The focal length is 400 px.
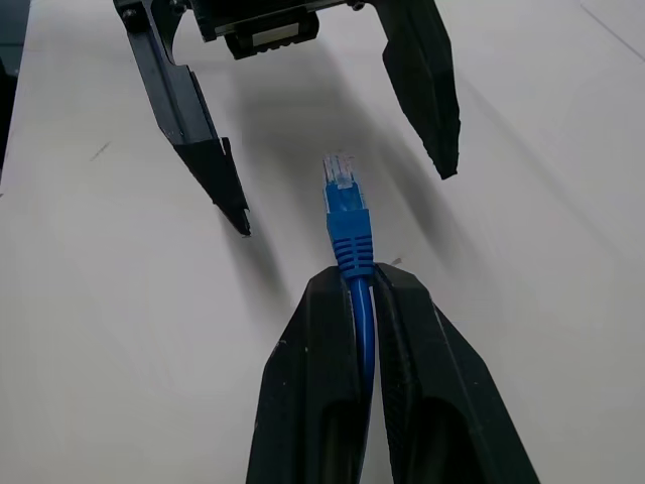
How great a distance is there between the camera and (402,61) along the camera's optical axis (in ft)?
0.44

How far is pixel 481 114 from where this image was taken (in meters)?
0.22

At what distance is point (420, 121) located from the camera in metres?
0.14

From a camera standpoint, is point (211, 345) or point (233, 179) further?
point (211, 345)

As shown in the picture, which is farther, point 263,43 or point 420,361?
point 263,43

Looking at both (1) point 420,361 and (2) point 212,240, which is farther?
(2) point 212,240

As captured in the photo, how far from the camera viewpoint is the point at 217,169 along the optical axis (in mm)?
113

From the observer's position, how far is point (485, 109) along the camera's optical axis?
0.23 metres

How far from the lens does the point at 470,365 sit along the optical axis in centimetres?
6.5

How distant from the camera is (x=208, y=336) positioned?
152 millimetres

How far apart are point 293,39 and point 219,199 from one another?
7.2 centimetres

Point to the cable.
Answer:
(351, 239)

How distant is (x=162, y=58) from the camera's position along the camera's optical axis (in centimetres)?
11.8

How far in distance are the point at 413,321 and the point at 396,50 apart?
103mm

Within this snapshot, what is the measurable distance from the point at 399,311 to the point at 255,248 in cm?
10.8

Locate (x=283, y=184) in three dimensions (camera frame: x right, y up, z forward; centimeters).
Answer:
(-1.6, 2.8, 19.0)

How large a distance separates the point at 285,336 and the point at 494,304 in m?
0.12

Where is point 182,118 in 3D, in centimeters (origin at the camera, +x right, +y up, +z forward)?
(-3.8, 3.5, 11.3)
